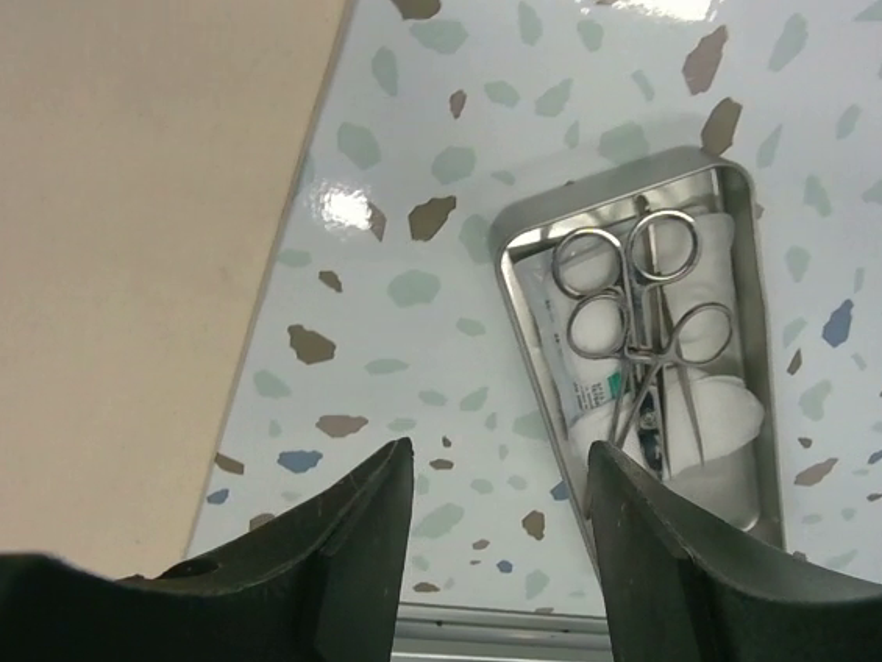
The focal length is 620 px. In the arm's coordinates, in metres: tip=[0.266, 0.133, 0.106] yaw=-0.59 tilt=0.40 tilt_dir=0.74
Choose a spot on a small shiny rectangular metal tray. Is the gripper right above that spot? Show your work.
Small shiny rectangular metal tray: pixel (547, 216)
Where the gripper would land: (476, 307)
Error right in the picture: about 0.025 m
Error up in the picture: about 0.037 m
Picture right, in the arm's axes = (cos(yaw), sin(yaw)) = (cos(-0.59), sin(-0.59)) = (0.831, -0.556)
Picture up, in the arm's axes = (-sin(yaw), cos(yaw)) = (0.556, 0.831)
Move = error right * picture right + error up * picture up = 0.025 * (0.831, -0.556) + 0.037 * (0.556, 0.831) = (0.041, 0.017) m
Goal = tip + move = (0.266, 0.133) + (0.041, 0.017) = (0.307, 0.150) m
Length of the move = sqrt(0.041^2 + 0.017^2) = 0.044 m
Lined up (within 0.02 m)? 0.044 >= 0.02, so no
